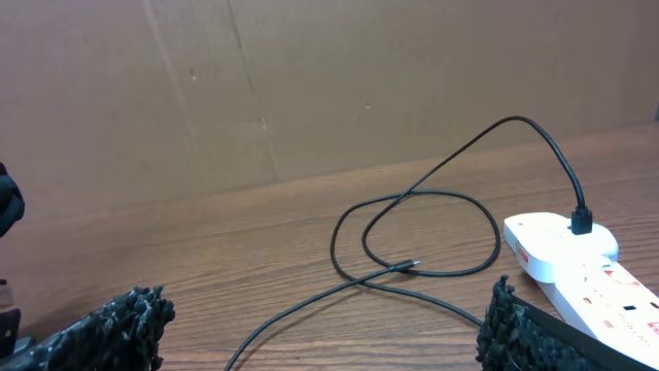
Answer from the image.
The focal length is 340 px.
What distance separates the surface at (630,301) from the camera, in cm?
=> 24.9 cm
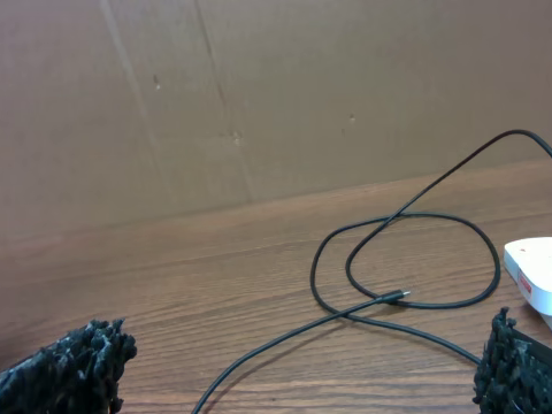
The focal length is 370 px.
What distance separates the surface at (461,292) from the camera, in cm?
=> 34.4 cm
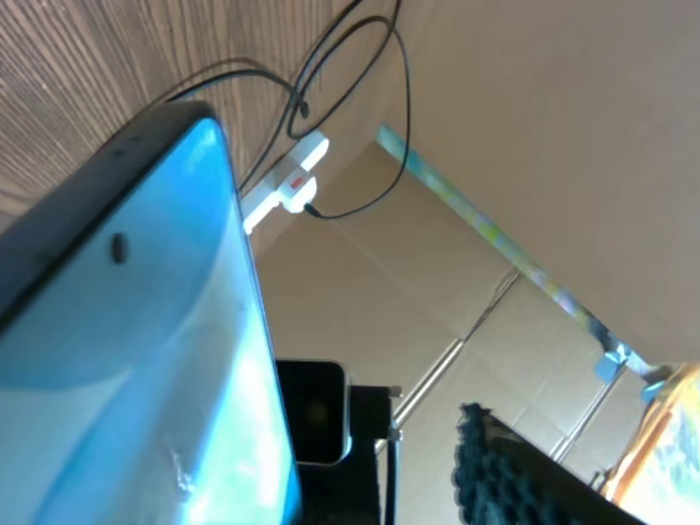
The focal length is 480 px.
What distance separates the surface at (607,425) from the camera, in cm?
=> 105.8 cm
